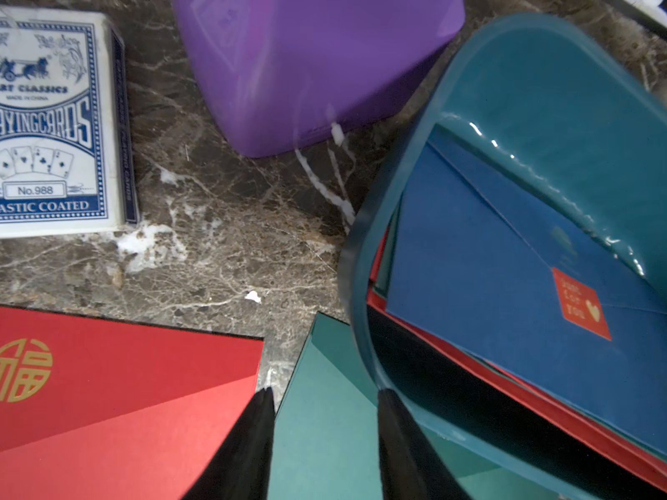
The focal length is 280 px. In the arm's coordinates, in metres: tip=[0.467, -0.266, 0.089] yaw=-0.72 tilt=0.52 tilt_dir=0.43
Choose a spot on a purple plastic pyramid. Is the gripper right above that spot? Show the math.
Purple plastic pyramid: pixel (308, 65)
Spot straight below the gripper: (292, 335)
Gap right in the image ≈ -0.004 m
Gap up in the image ≈ 0.104 m
Image right, in the arm's axes = (cos(yaw), sin(yaw)) = (cos(-0.72), sin(-0.72)) = (0.752, -0.659)
Image up, in the arm's axes = (-sin(yaw), cos(yaw)) = (0.659, 0.752)
Move = gap right × image right + gap up × image up = -0.004 × (0.752, -0.659) + 0.104 × (0.659, 0.752) = (0.066, 0.081) m
Goal = tip + move = (0.467, -0.266) + (0.066, 0.081) = (0.533, -0.185) m
Length of the move = √(0.066² + 0.081²) = 0.104 m
Lined up (within 0.02 m)? 0.104 ≥ 0.02, so no
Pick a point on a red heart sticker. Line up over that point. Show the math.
Red heart sticker: pixel (581, 303)
Spot straight below the gripper: (292, 335)
Gap right in the image ≈ 0.142 m
Gap up in the image ≈ 0.021 m
Image right, in the arm's axes = (cos(yaw), sin(yaw)) = (cos(-0.72), sin(-0.72)) = (0.752, -0.659)
Image up, in the arm's axes = (-sin(yaw), cos(yaw)) = (0.659, 0.752)
Move = gap right × image right + gap up × image up = 0.142 × (0.752, -0.659) + 0.021 × (0.659, 0.752) = (0.121, -0.078) m
Goal = tip + move = (0.467, -0.266) + (0.121, -0.078) = (0.588, -0.344) m
Length of the move = √(0.121² + (-0.078)²) = 0.144 m
Lined up to begin with (within 0.02 m)? 0.144 ≥ 0.02, so no
